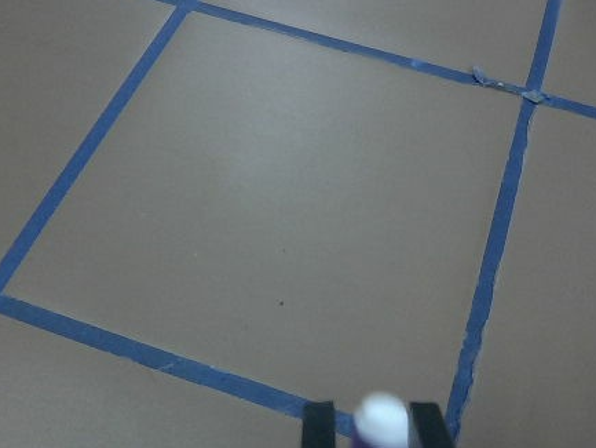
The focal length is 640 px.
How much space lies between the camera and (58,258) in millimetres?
350

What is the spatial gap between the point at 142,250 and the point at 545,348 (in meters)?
0.220

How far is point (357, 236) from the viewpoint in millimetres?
358

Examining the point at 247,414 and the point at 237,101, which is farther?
the point at 237,101

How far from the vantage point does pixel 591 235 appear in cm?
35.8

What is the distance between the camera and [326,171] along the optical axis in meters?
0.380

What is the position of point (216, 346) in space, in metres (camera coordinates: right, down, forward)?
(-0.041, 0.062, 0.325)

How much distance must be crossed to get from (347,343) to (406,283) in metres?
0.048

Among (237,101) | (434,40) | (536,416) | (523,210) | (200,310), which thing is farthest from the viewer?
(434,40)

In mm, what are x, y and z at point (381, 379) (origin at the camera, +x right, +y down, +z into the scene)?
(42, 77, 316)

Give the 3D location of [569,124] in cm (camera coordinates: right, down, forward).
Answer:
(17.2, -6.3, 39.9)

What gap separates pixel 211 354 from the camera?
1.061 ft

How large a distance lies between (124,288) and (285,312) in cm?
8.6

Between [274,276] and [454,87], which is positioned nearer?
[274,276]

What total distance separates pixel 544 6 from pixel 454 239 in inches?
8.41

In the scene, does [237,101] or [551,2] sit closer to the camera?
[237,101]

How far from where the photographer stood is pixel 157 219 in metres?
0.363

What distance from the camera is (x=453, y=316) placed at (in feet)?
1.094

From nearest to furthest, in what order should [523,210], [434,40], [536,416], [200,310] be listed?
[536,416], [200,310], [523,210], [434,40]

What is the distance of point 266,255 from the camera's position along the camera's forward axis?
352 mm

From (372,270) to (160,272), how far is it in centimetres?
11.4

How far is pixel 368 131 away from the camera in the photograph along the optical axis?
15.58 inches

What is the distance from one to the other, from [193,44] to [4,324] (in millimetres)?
215
